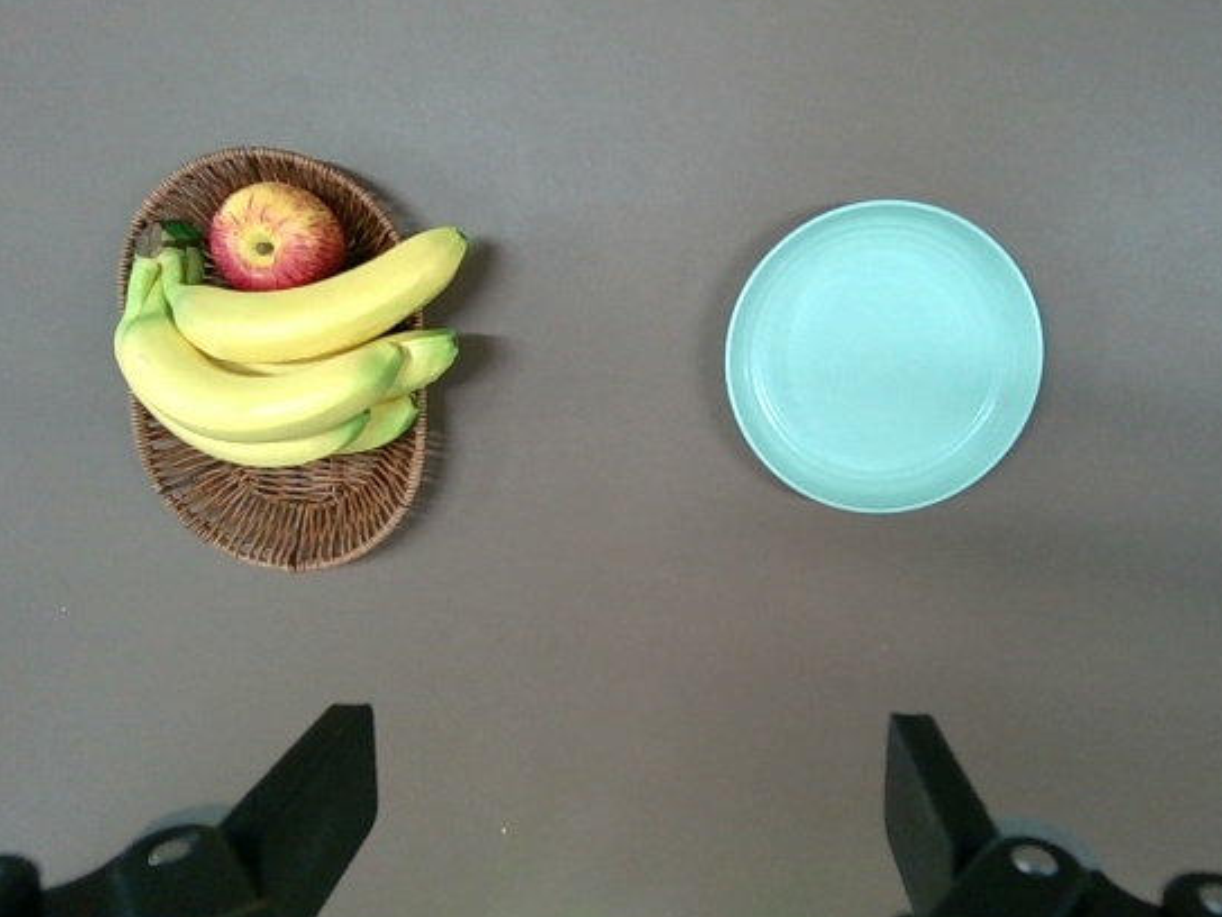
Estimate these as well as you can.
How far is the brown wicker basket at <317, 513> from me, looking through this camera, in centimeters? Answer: It's 61.0 centimeters away.
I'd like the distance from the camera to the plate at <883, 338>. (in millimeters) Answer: Roughly 566 millimeters.
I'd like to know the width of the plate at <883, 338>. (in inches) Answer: 7.7 inches, roughly.
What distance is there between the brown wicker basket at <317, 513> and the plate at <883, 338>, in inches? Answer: Roughly 16.0 inches in a straight line.
